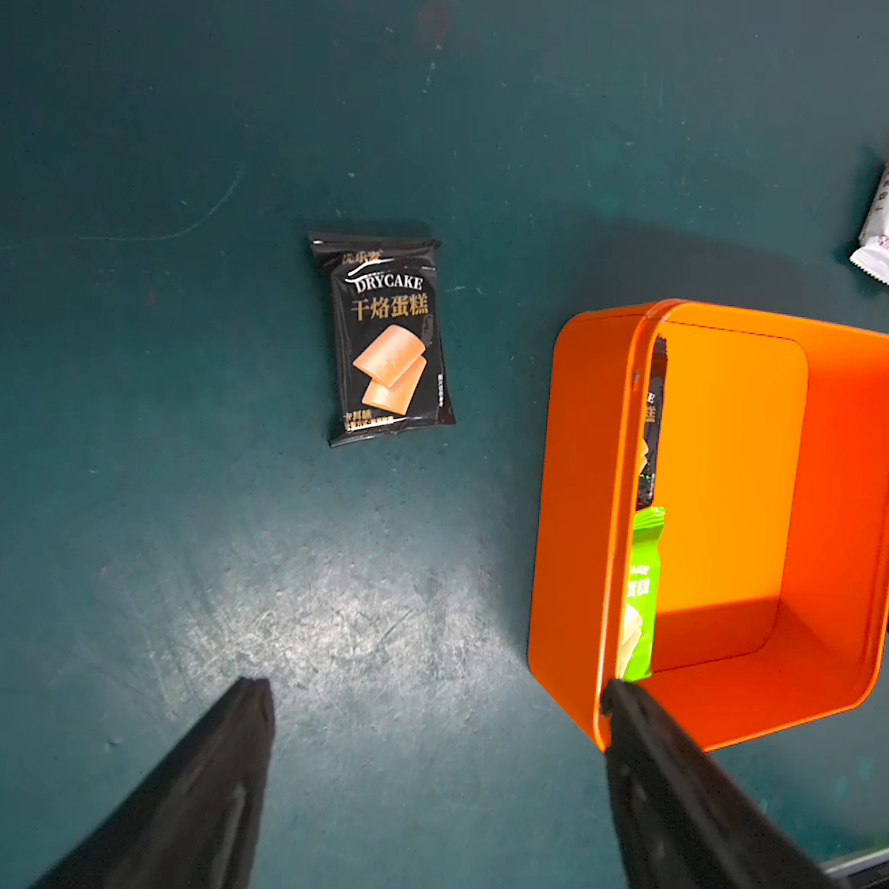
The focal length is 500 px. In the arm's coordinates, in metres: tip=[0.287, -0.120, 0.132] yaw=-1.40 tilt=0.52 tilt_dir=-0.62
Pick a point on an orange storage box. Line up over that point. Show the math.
Orange storage box: pixel (575, 501)
Going straight down, the gripper lands at: (331, 533)
Gap right in the picture ≈ 0.100 m
Gap up in the picture ≈ 0.009 m
Picture right, in the arm's axes = (cos(yaw), sin(yaw)) = (cos(-1.40), sin(-1.40)) = (0.170, -0.985)
Picture up, in the arm's axes = (-sin(yaw), cos(yaw)) = (0.985, 0.170)
Move = gap right × picture right + gap up × picture up = 0.100 × (0.170, -0.985) + 0.009 × (0.985, 0.170) = (0.026, -0.097) m
New position = tip + move = (0.287, -0.120) + (0.026, -0.097) = (0.313, -0.217) m
Length of the move = √(0.026² + (-0.097)²) = 0.100 m
Lined up before the move (within 0.02 m)? 0.100 ≥ 0.02, so no
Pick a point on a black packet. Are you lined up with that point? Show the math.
Black packet: pixel (389, 340)
Going straight down, the gripper lands at: (331, 533)
Gap right in the picture ≈ 0.022 m
Gap up in the picture ≈ 0.072 m
Picture right, in the arm's axes = (cos(yaw), sin(yaw)) = (cos(-1.40), sin(-1.40)) = (0.170, -0.985)
Picture up, in the arm's axes = (-sin(yaw), cos(yaw)) = (0.985, 0.170)
Move = gap right × picture right + gap up × picture up = 0.022 × (0.170, -0.985) + 0.072 × (0.985, 0.170) = (0.075, -0.009) m
New position = tip + move = (0.287, -0.120) + (0.075, -0.009) = (0.362, -0.129) m
Length of the move = √(0.075² + (-0.009)²) = 0.076 m
Lined up (within 0.02 m)? 0.076 ≥ 0.02, so no
